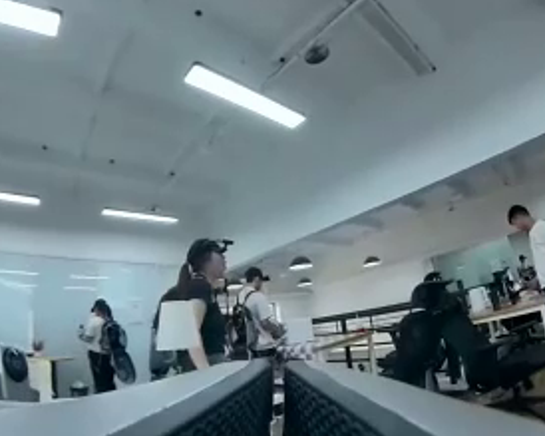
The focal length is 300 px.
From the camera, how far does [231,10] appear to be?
238.9 centimetres

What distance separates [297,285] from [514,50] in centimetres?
569.0

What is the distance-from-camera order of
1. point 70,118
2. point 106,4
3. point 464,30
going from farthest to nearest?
point 70,118, point 464,30, point 106,4

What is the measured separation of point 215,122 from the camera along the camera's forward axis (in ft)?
12.95

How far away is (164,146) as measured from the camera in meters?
4.32

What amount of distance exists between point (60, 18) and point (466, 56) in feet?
12.23

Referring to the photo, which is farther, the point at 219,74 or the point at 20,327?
the point at 20,327

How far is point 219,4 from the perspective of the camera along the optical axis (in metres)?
2.32

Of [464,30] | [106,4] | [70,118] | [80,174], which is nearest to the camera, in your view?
[106,4]

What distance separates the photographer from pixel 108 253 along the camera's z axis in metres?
5.04

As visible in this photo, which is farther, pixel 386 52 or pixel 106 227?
pixel 106 227

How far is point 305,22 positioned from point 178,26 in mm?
1230

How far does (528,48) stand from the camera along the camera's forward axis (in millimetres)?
2161

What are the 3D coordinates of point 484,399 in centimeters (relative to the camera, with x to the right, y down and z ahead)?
(184.0, 161.0, 205.6)

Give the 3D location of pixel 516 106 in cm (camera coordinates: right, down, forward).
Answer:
(235.8, -106.8, 228.5)

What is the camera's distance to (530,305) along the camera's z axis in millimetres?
2084

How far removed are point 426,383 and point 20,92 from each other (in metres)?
4.78

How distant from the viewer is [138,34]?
2.49m

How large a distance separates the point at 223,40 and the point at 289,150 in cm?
224.8

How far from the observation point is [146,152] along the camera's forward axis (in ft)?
14.36

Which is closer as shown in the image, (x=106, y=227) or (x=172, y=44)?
(x=172, y=44)

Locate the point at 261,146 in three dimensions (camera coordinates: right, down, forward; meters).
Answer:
(-0.177, -1.134, 4.643)

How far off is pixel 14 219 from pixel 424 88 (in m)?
6.44
